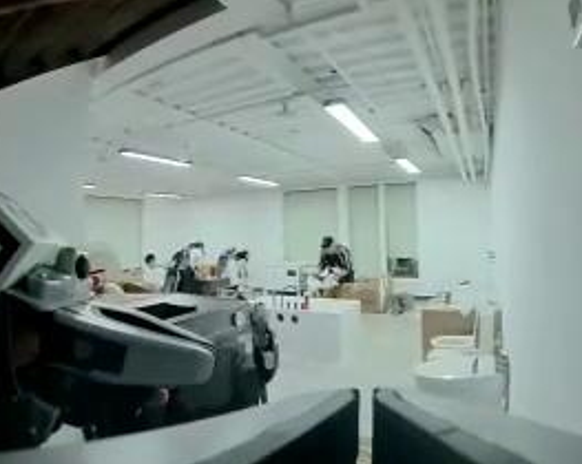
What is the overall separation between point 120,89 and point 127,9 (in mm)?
1041

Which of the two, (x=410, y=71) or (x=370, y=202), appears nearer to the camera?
(x=410, y=71)

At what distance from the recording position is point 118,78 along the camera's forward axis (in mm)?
2332

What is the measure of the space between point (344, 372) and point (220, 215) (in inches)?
110.46

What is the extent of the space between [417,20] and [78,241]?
2585 millimetres

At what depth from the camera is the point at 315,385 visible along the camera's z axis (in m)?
3.048

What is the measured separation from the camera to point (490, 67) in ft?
6.377

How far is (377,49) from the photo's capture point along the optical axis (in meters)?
2.253

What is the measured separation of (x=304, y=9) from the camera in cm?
161.4

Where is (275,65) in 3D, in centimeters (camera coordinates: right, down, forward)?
(-14.9, -123.1, 237.2)

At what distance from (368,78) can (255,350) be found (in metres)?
2.303

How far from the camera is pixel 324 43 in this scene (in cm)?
220.9

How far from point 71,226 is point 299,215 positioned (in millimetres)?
3000

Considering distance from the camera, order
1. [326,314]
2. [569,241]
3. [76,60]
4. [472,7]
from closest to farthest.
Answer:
[569,241] → [472,7] → [76,60] → [326,314]

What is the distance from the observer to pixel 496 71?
182.6cm

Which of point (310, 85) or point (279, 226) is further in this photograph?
point (279, 226)

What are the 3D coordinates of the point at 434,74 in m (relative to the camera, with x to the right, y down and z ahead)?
(0.933, -1.087, 1.992)

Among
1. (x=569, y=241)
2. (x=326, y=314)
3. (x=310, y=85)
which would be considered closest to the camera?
(x=569, y=241)

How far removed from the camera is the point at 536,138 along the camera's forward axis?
855 millimetres

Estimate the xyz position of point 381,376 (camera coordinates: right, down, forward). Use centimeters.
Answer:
(82.7, 140.6, 298.9)

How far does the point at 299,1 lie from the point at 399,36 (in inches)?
35.39

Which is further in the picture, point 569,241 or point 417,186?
point 417,186

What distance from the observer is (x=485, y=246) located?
420.9cm
